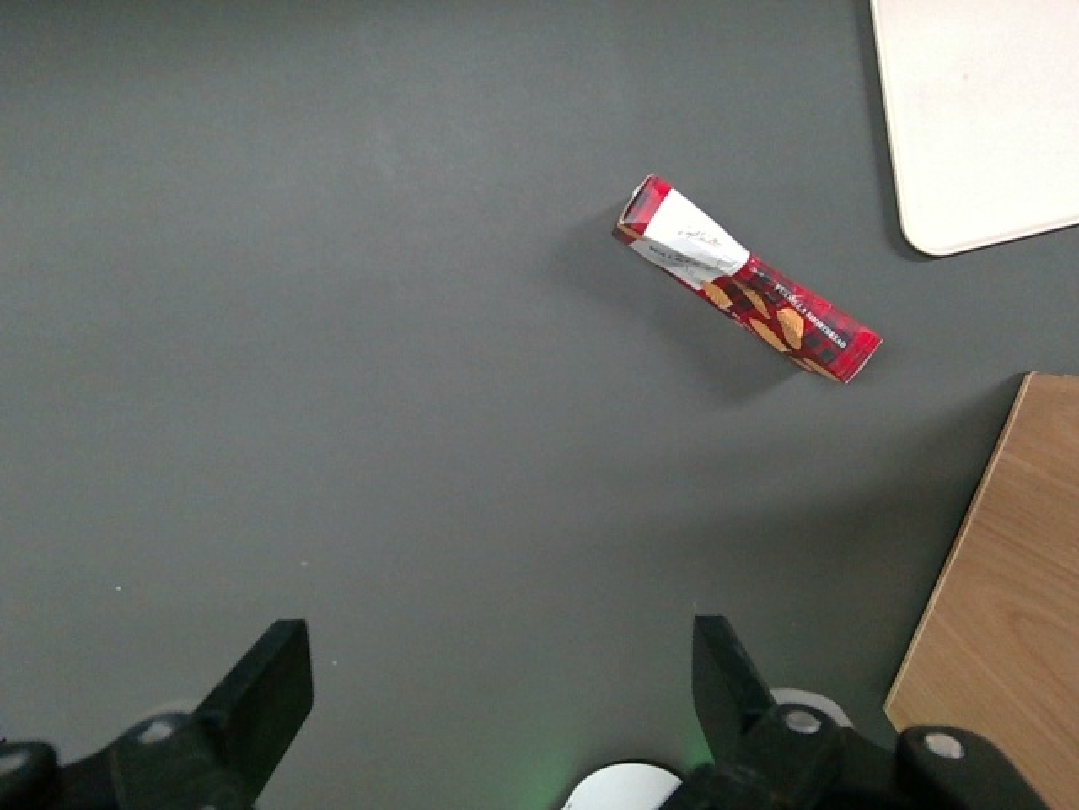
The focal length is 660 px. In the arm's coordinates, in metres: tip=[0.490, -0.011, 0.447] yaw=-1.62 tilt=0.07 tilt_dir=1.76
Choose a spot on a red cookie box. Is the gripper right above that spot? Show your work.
Red cookie box: pixel (747, 280)
Spot straight below the gripper: (563, 381)
Gap right in the picture ≈ 0.145 m
Gap up in the picture ≈ 0.088 m
Picture right, in the arm's axes = (cos(yaw), sin(yaw)) = (cos(-1.62), sin(-1.62)) = (-0.049, -0.999)
Picture up, in the arm's axes = (-sin(yaw), cos(yaw)) = (0.999, -0.049)
Move = gap right * picture right + gap up * picture up = 0.145 * (-0.049, -0.999) + 0.088 * (0.999, -0.049) = (0.081, -0.149) m
Target = tip + move = (0.490, -0.011) + (0.081, -0.149) = (0.571, -0.160) m
Length of the move = sqrt(0.081^2 + (-0.149)^2) = 0.170 m
Lined up (within 0.02 m)? 0.170 >= 0.02, so no
